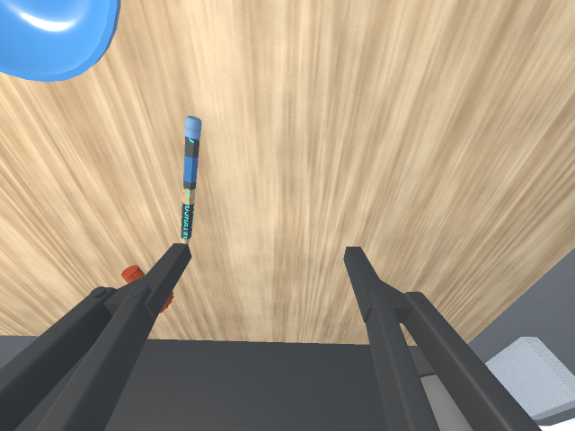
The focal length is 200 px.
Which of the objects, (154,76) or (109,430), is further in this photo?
(109,430)

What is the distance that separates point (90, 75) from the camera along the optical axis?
0.129m

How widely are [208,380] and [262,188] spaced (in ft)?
1.779

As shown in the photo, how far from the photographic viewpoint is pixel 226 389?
46.6 centimetres

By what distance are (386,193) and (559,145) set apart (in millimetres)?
124

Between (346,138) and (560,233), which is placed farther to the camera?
(560,233)

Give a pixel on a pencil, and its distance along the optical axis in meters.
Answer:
[190, 174], 0.156 meters

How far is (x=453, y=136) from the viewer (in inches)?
5.81

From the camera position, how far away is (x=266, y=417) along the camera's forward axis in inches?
16.90

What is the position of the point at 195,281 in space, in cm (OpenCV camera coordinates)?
(-11.1, 8.0, 24.3)

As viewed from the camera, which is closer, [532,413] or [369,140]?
[369,140]

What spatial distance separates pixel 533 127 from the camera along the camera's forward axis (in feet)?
0.470

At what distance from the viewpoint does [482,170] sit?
0.530 ft

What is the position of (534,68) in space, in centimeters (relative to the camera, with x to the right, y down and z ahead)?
(15.3, -9.1, 12.5)

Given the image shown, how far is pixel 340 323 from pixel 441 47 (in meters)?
0.310

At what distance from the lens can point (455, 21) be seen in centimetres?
11.3

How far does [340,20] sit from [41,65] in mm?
167

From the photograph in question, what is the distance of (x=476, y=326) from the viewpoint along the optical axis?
0.959 ft
